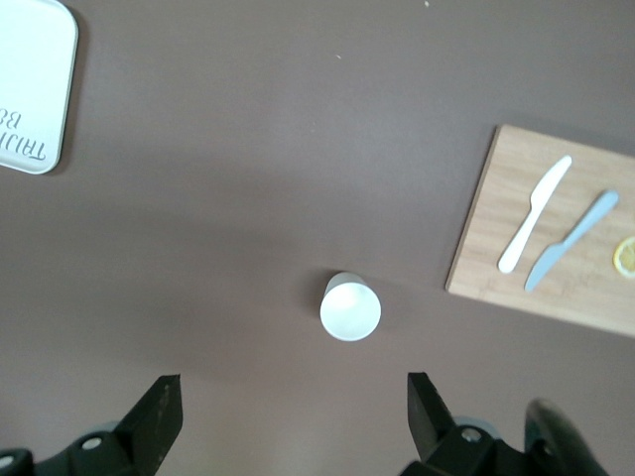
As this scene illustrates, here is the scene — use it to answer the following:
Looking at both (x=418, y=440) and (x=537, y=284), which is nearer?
(x=418, y=440)

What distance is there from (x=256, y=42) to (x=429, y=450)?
504 mm

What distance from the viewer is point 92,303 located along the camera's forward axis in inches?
22.26

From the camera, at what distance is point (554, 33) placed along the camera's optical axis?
0.487m

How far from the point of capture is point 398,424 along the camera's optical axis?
1.994 ft

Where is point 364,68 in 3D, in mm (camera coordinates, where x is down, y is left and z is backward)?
(-222, -58, -497)

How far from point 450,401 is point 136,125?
2.015 feet

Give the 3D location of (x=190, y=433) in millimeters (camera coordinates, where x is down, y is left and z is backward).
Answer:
(312, 208, -612)

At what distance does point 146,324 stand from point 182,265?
11.1 cm

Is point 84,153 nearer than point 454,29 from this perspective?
No

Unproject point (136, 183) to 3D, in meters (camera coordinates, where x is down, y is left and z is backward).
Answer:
(-0.077, 0.253, -0.528)

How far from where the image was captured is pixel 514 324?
0.571m

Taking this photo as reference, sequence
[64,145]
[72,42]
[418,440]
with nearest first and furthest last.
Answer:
[418,440], [72,42], [64,145]

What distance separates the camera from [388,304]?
0.566 metres

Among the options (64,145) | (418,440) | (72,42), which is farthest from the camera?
(64,145)

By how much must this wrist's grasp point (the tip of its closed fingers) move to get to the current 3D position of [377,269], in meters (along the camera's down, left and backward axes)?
(-0.017, -0.094, -0.391)

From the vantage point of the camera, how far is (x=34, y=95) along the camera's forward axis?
0.498m

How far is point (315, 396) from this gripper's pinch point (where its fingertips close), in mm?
471

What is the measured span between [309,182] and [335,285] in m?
0.145

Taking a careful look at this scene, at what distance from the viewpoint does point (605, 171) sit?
1.682 ft

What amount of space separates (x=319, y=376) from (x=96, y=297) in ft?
1.160

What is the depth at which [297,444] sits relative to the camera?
24.25 inches

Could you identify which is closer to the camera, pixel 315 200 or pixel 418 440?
pixel 418 440

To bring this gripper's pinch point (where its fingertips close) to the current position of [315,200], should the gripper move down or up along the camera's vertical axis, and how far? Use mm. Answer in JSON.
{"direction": "up", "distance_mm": 113}

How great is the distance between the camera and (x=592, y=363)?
0.584m

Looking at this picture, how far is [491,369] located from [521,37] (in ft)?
1.544

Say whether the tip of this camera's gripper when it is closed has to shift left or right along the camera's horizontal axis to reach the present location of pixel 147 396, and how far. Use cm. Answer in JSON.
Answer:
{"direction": "left", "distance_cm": 4.8}
